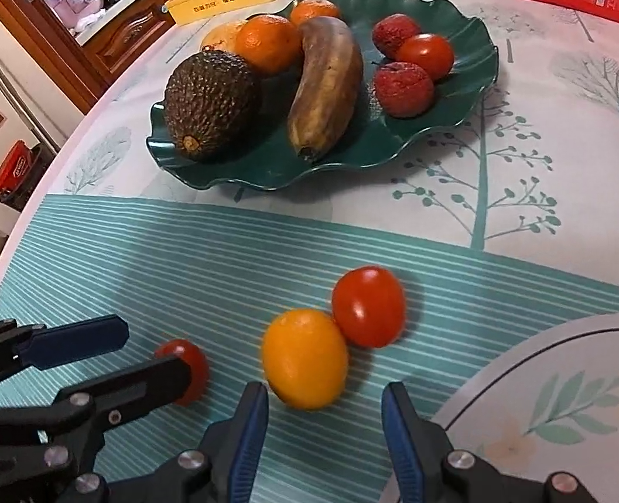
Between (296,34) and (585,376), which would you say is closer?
(585,376)

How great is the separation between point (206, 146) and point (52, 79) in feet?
3.745

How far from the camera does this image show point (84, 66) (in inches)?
34.48

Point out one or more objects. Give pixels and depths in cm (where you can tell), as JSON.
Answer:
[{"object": "yellow-orange kumquat", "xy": [305, 357], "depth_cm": 11.3}, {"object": "red cherry tomato", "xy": [191, 370]}, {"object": "dark green wavy plate", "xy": [263, 170], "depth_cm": 18.4}]

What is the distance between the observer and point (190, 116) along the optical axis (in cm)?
17.8

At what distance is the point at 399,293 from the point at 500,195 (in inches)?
3.05

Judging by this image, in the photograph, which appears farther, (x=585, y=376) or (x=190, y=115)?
(x=190, y=115)

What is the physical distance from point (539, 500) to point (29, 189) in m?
1.380

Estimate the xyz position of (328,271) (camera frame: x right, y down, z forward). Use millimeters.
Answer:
(9, 9, 159)

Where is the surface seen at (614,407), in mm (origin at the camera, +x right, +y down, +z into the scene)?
(120, 56, 91)

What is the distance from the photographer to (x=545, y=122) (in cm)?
16.6

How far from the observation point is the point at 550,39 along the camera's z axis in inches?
8.12

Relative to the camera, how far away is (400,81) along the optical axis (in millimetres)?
168

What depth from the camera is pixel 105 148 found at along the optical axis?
0.988ft

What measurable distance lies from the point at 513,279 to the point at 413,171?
0.074 meters

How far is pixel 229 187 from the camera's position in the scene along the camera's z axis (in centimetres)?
20.6

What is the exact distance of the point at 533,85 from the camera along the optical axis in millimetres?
184

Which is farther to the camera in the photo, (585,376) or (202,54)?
(202,54)
